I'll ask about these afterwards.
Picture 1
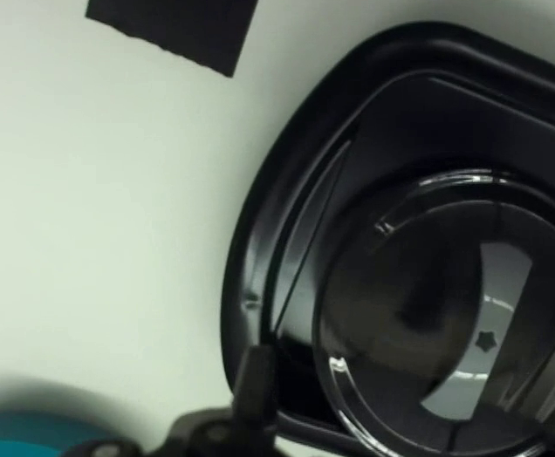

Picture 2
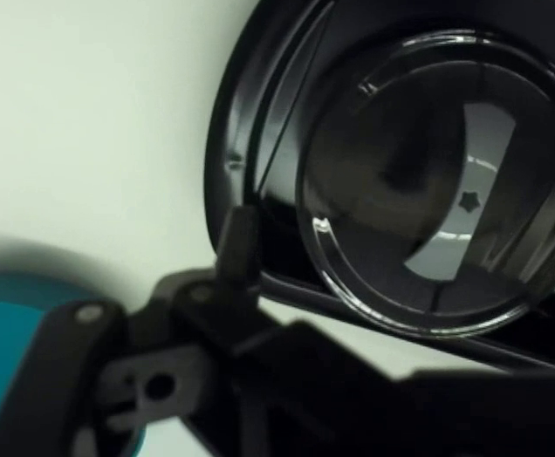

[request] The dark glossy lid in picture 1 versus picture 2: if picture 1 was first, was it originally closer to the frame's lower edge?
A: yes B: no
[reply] A
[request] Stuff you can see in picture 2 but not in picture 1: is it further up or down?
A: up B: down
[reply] B
